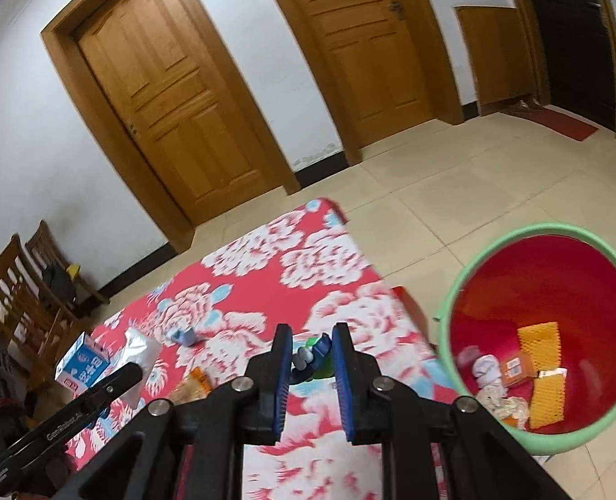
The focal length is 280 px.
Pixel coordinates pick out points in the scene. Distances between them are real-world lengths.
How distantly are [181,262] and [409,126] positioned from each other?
1.953 m

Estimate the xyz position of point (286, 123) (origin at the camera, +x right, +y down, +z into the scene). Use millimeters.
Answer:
(-126, -756, 1541)

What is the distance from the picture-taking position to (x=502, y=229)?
90.6 centimetres

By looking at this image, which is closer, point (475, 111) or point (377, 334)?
point (377, 334)

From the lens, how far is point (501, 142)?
4.335 ft

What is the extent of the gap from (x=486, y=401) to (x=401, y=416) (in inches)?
15.18

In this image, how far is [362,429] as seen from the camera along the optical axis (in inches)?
2.47

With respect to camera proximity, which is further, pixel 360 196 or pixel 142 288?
pixel 142 288

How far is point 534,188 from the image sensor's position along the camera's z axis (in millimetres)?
960

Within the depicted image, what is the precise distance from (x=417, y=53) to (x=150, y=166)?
6.995 ft

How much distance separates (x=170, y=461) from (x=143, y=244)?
2099 mm

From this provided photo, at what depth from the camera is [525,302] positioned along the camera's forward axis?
307mm

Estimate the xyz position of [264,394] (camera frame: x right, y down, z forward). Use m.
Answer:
(-0.013, 0.043, 0.074)

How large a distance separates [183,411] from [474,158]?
1679 mm

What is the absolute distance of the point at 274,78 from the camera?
1.365 m

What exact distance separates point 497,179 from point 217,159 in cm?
172.9

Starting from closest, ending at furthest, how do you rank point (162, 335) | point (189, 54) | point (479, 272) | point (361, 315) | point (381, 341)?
point (381, 341)
point (361, 315)
point (479, 272)
point (162, 335)
point (189, 54)

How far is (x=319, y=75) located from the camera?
4.588ft

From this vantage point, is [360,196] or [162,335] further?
[360,196]

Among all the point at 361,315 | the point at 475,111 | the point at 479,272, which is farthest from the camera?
the point at 475,111

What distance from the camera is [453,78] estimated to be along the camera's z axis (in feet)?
4.865

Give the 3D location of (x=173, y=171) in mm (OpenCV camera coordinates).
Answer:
(-975, -576, 1797)

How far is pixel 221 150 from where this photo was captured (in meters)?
1.760
